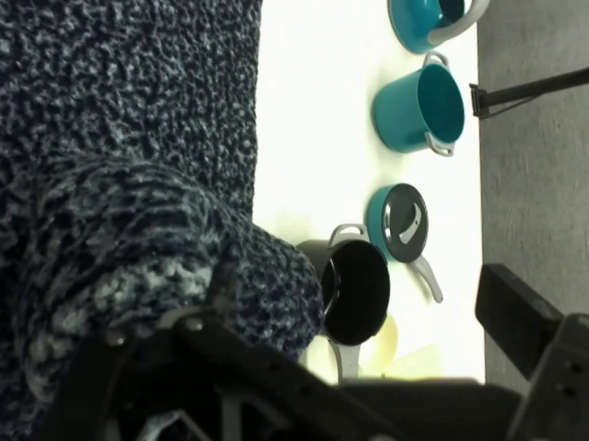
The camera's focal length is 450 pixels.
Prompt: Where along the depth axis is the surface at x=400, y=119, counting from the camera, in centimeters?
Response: Approximately 60.7 centimeters.

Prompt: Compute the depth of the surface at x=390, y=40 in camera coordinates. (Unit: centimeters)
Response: 66.6 centimeters.

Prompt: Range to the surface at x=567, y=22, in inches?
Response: I'd estimate 46.3 inches.

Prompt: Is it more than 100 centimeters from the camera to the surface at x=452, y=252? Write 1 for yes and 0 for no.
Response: 0

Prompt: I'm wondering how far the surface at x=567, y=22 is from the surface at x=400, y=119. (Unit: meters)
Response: They're about 0.868 meters apart.

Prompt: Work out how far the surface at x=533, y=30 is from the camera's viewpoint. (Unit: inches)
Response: It's roughly 48.5 inches from the lens.

